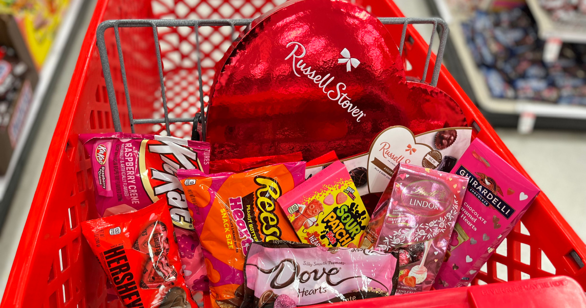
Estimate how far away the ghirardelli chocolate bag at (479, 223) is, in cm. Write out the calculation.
Edge pixels: (523, 176), (434, 289)
Physical size ≈ 26.5 cm
Size in the image = √((523 - 434)² + (289 - 176)²) = 144 px
Focal length ≈ 400 px
Distance from the camera = focal length × physical size / size in the image = 400 × 26.5 / 144 = 73.6 cm
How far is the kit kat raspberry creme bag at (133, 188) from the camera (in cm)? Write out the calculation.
Edge pixels: (197, 140), (198, 306)
Physical size ≈ 30.3 cm
Size in the image = √((198 - 197)² + (306 - 140)²) = 166 px
Distance from the camera = focal length × physical size / size in the image = 400 × 30.3 / 166 = 73.0 cm
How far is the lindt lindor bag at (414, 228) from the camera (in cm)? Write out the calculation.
Edge pixels: (436, 170), (395, 294)
Physical size ≈ 23.9 cm
Size in the image = √((436 - 395)² + (294 - 170)²) = 131 px
Distance from the camera = focal length × physical size / size in the image = 400 × 23.9 / 131 = 73.0 cm
